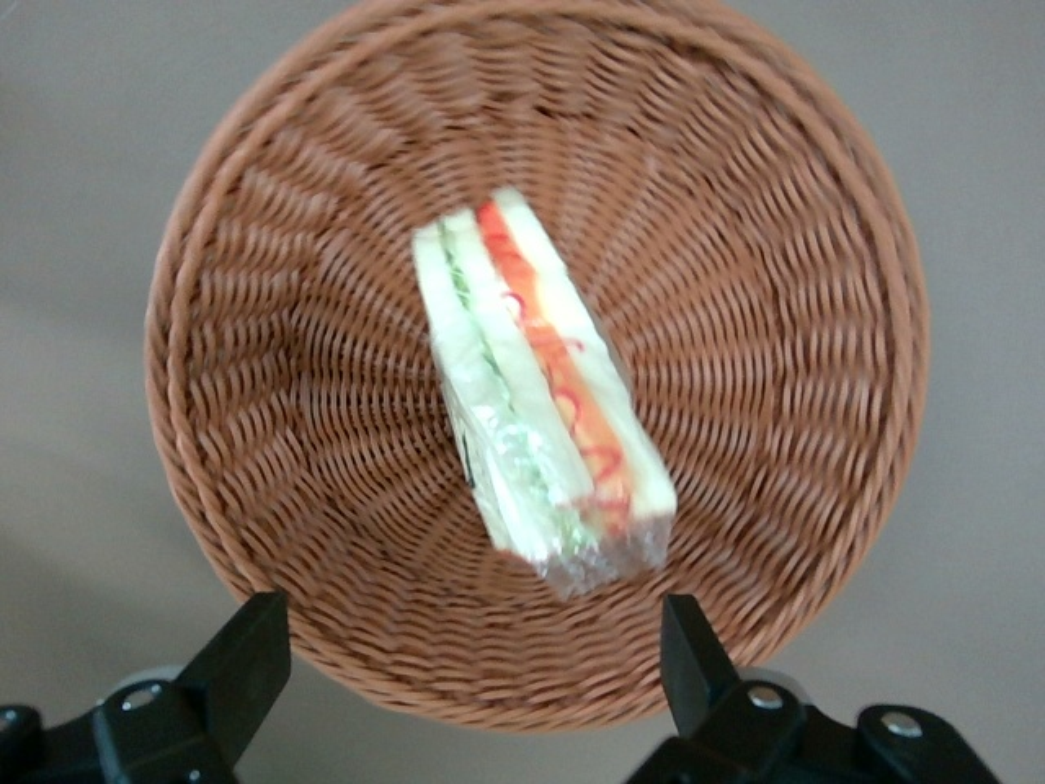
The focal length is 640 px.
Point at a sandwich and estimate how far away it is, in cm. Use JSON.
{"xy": [539, 400], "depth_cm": 18.4}
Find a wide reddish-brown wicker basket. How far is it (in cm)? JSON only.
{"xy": [294, 329], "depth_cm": 27.4}
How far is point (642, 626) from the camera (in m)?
0.283
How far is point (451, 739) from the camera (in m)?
0.330
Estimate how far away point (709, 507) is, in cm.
28.9
